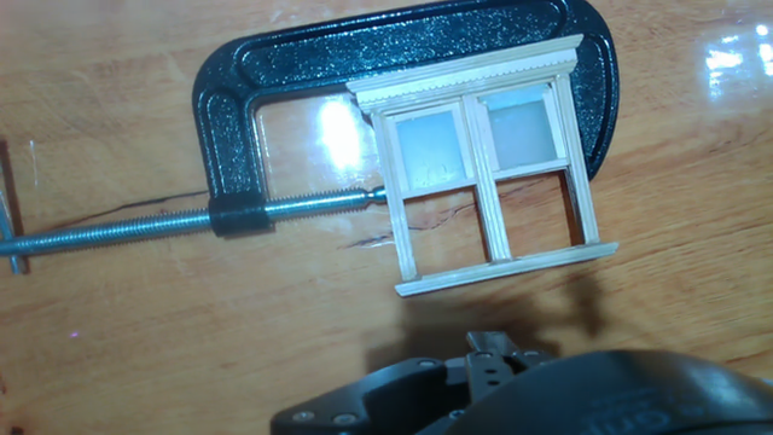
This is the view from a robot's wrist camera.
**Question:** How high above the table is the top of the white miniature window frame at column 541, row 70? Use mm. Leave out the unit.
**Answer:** 38

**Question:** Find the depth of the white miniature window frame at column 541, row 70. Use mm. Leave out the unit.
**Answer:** 371

